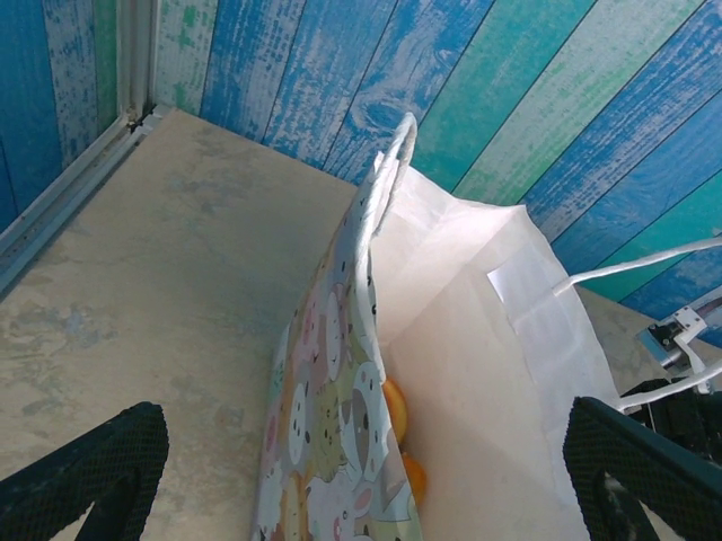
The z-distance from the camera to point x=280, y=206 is 57 centimeters.
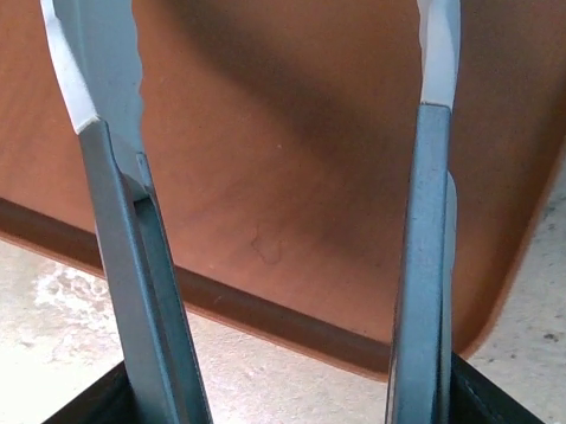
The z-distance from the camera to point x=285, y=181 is 16 centimeters.
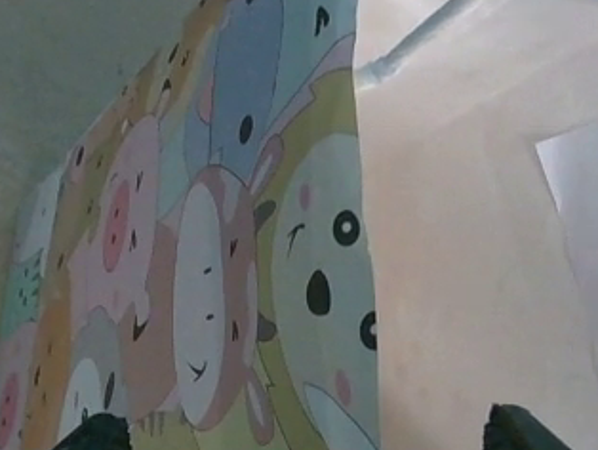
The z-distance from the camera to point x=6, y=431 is 28 centimeters.
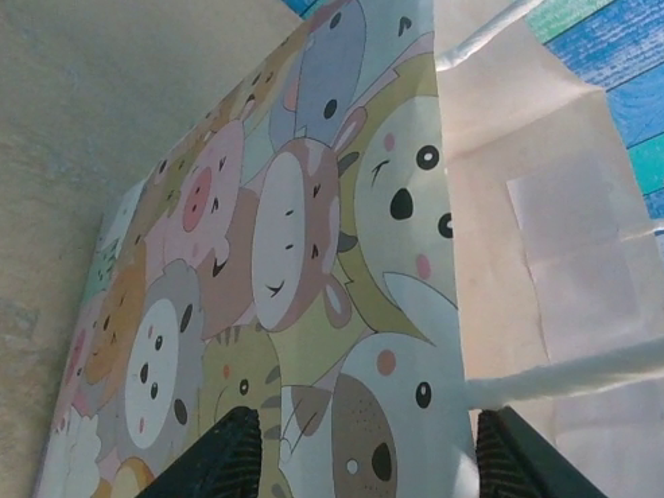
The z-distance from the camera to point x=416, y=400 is 9 centimeters.
